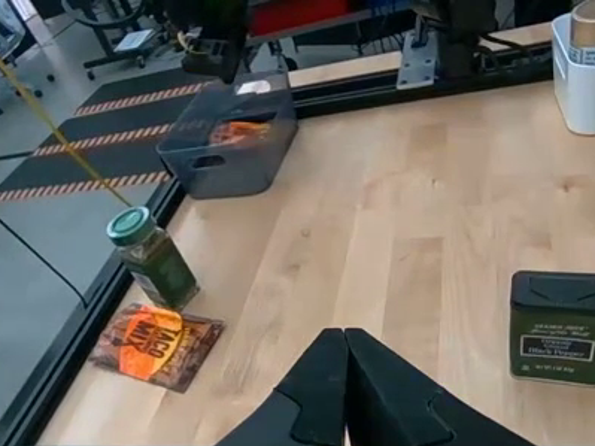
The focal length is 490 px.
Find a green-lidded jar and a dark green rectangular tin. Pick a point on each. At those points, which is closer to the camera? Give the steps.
Green-lidded jar: pixel (149, 252), depth ≈ 46.2 cm
Dark green rectangular tin: pixel (564, 305), depth ≈ 28.8 cm
Compare the depths: 28.8 < 46.2
Answer: dark green rectangular tin
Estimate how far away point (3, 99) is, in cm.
482.1
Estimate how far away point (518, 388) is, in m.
0.34
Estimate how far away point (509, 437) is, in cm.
6.0
